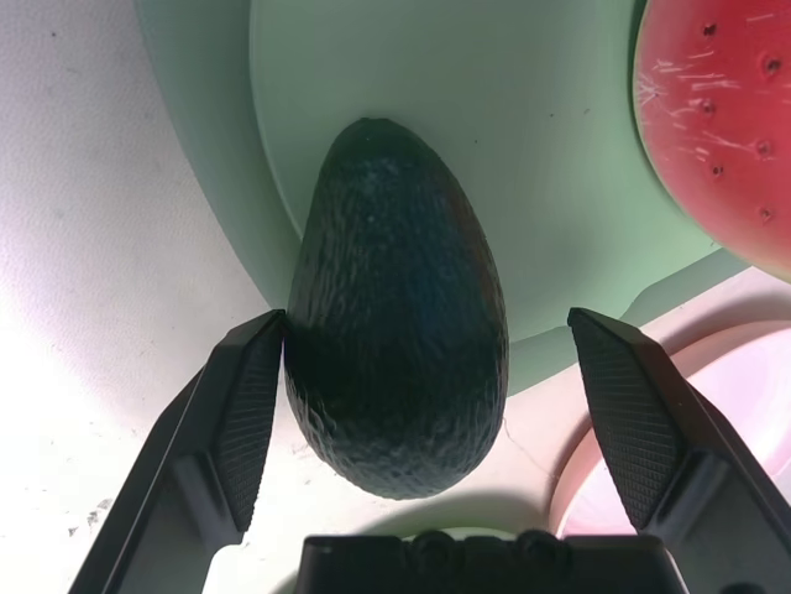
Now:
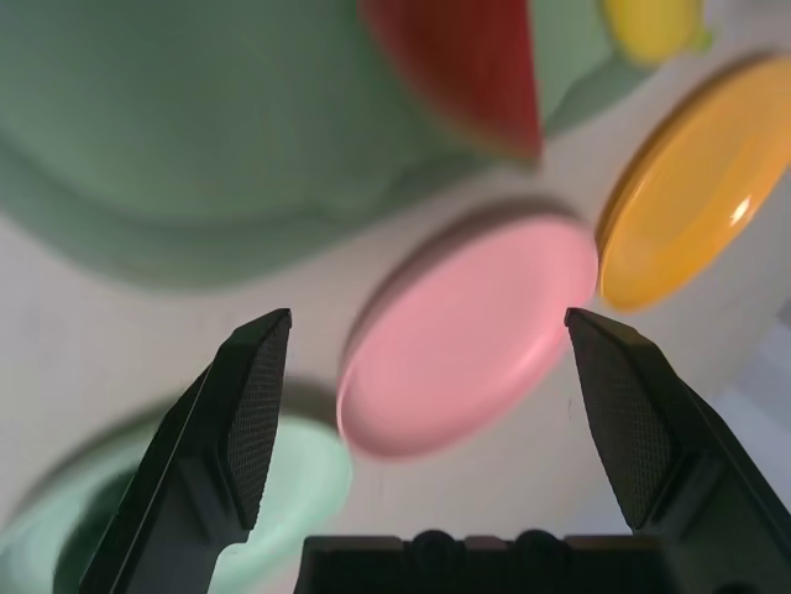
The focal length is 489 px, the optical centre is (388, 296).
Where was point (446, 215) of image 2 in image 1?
[679, 334]
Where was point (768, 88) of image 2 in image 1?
out of view
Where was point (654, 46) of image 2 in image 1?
out of view
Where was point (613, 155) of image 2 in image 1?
out of view
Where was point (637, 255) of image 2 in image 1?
out of view
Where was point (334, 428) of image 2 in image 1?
hidden
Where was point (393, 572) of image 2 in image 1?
on the gripper
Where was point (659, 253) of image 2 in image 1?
out of view
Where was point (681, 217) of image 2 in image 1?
out of view
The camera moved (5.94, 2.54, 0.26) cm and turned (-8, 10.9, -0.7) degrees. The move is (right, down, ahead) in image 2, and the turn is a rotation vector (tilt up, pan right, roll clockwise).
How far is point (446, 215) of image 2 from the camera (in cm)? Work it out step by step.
Same point in image 1: (679, 334)
Lens distortion: small
Corrected for the turn = (679, 334) rotated by (8, -10.9, 0.7) degrees = (564, 268)
Parallax in x = 564 − 446 = 118 px
Pixels from centre = 564 − 388 = 176 px
Depth = (focal length × move right − pixels from centre × move ahead) ÷ parallax = (489 × 5.94 − 176 × 0.26) ÷ 118 = (2904.66 − 45.76) ÷ 118 = 2858.9 ÷ 118 = 24.2 cm
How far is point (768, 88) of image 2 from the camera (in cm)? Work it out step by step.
Same point in image 1: out of view, so can't triangulate
Depth by eye ≈ 29.2 cm
